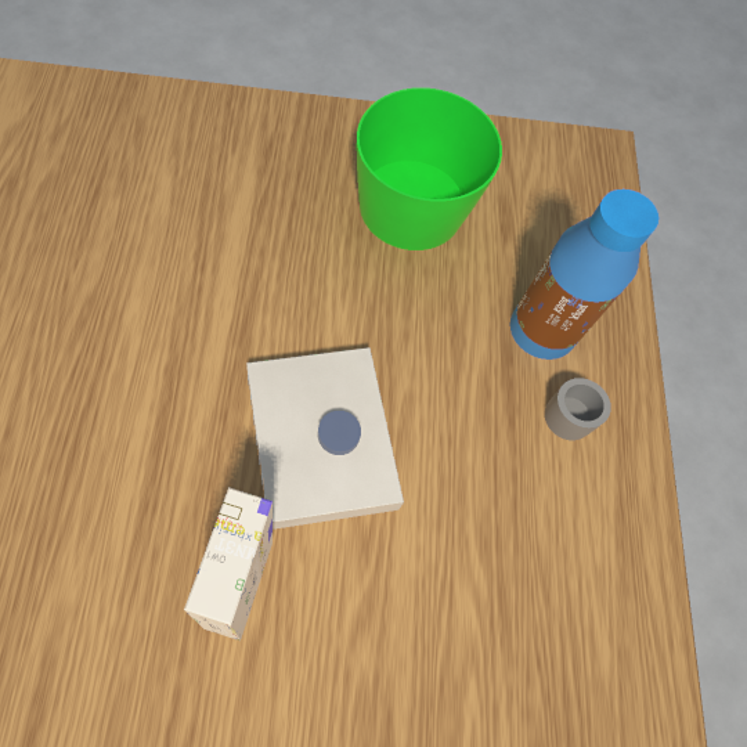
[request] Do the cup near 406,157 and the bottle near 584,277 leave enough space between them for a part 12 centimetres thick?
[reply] nope
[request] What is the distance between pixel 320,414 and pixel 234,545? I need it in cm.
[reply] 13 centimetres
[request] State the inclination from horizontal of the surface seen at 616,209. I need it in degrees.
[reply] 0 degrees
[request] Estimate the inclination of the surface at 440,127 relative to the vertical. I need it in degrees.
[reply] 8 degrees
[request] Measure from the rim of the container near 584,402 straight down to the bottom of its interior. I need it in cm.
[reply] 2 centimetres
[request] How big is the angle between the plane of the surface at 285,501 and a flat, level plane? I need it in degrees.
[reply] 0 degrees
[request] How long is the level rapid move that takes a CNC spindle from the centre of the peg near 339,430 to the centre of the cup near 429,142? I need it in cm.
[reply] 19 centimetres
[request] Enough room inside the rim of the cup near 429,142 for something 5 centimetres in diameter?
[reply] yep
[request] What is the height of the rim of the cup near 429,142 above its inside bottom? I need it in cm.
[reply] 6 centimetres
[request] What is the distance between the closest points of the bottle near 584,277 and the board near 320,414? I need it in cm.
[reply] 10 centimetres
